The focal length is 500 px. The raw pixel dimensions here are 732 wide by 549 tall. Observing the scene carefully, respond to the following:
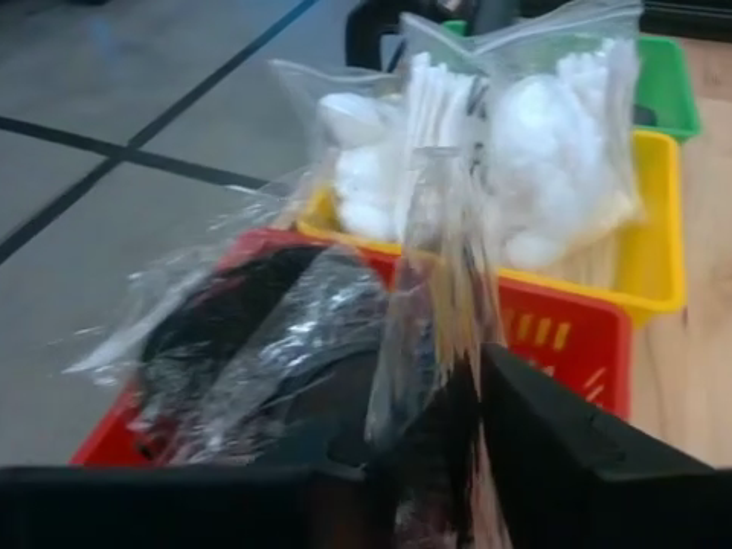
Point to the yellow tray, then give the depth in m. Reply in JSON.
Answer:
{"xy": [644, 229], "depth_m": 0.211}

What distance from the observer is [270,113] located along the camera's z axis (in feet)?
6.441

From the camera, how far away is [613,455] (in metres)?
0.058

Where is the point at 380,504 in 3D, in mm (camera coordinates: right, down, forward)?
(2, 27, 58)

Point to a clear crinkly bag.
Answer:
(432, 290)

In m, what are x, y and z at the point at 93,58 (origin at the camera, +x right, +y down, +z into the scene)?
(-1.257, -1.001, 2.381)

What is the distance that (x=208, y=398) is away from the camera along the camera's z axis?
152 mm

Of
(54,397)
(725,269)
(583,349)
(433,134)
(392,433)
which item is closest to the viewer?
(392,433)

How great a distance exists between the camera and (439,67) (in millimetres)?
205

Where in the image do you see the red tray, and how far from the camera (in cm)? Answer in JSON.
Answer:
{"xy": [561, 336], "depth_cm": 18.0}

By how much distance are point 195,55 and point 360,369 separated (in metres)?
2.562

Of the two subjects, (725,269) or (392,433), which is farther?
(725,269)

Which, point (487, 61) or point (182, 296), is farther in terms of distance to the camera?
point (487, 61)

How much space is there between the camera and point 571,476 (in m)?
0.059

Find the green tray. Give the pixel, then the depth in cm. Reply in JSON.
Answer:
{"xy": [668, 84], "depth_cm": 27.8}

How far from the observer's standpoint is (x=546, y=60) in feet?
0.618

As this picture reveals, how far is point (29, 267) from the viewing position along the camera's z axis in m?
1.519

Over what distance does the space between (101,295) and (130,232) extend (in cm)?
24.5

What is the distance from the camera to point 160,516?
0.117 ft

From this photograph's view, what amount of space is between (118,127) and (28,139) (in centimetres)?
33.1

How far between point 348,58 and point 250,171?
135.0cm
